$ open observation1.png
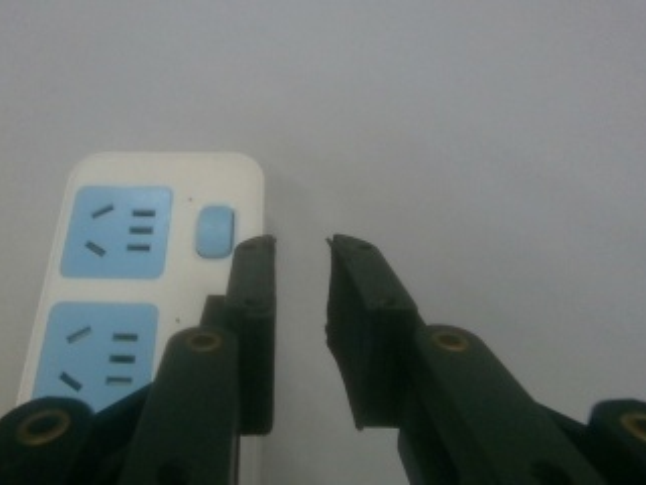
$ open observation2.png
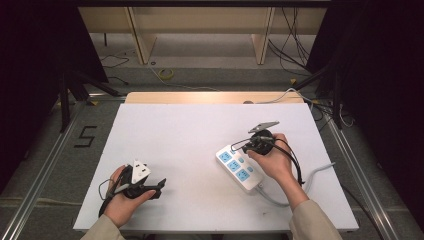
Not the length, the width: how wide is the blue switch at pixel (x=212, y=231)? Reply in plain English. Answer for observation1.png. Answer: About 12 mm, judging by the image.
